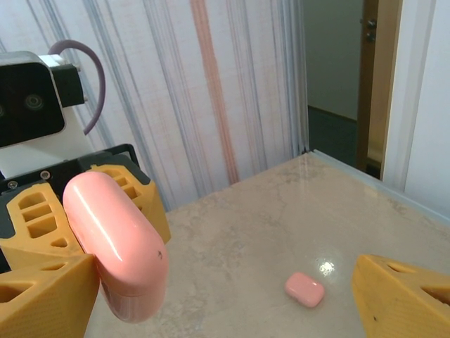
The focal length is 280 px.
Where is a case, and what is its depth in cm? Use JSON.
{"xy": [120, 246], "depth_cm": 8.9}
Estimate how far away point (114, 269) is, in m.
0.09
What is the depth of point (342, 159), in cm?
232.1
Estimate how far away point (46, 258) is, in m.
0.11
